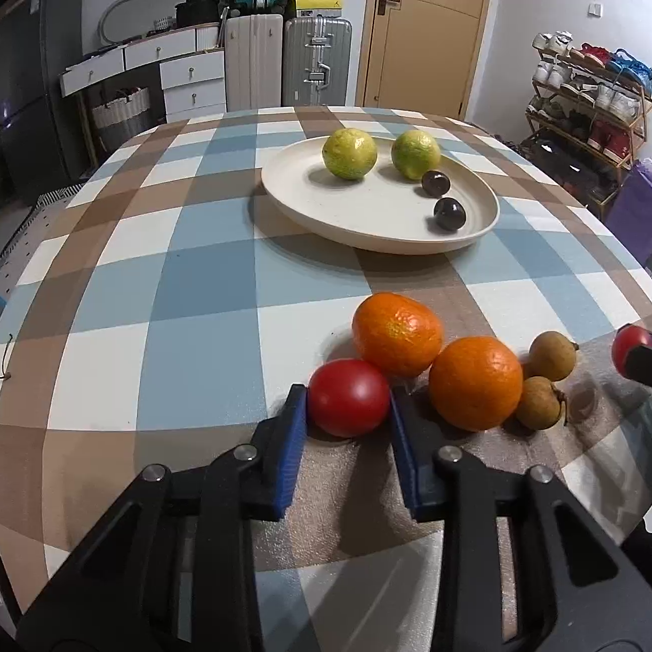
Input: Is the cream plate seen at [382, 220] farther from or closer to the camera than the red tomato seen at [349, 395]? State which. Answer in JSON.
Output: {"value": "farther"}
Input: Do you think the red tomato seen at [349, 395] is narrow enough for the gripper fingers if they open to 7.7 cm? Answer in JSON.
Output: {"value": true}
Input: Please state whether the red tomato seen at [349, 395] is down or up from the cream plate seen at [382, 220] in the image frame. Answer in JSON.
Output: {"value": "down"}
